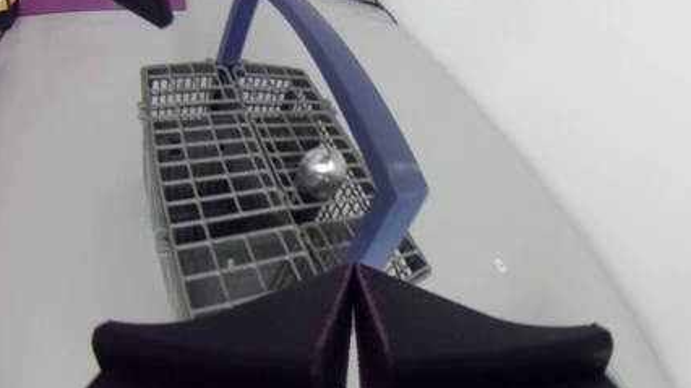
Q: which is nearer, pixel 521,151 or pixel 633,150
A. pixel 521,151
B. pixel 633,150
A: B
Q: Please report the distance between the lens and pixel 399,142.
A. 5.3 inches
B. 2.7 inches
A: A
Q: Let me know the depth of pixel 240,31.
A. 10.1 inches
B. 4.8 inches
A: A
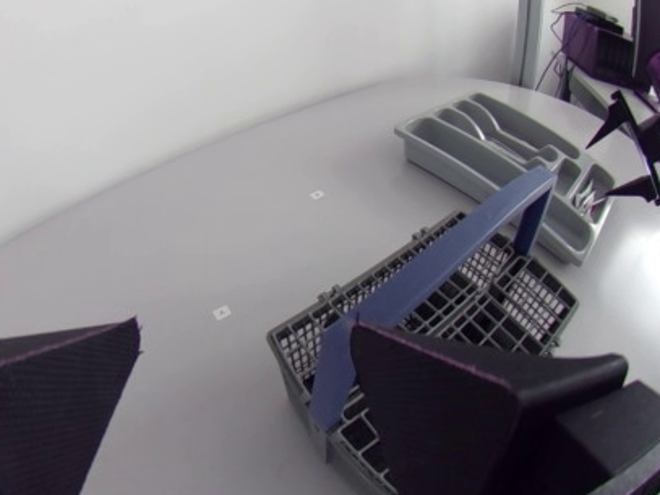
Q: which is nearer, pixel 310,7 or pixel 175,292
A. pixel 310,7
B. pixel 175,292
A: B
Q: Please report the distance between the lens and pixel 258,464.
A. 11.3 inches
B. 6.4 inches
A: A
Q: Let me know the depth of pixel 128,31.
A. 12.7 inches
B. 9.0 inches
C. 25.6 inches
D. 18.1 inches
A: D
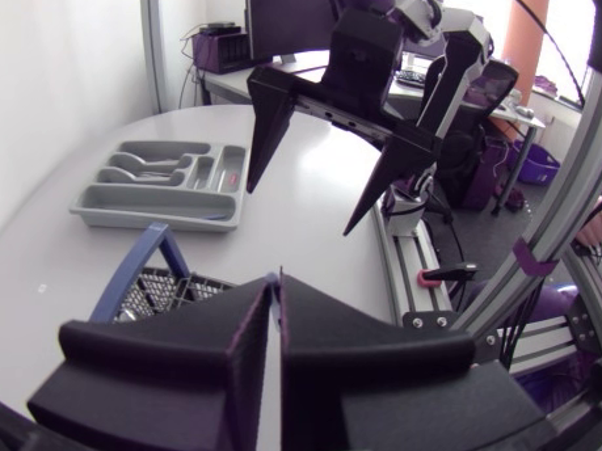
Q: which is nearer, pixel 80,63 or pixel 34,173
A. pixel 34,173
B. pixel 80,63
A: A
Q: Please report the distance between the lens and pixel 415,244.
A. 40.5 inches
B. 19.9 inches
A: B
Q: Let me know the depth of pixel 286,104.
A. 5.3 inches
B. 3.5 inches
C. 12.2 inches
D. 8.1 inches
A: D
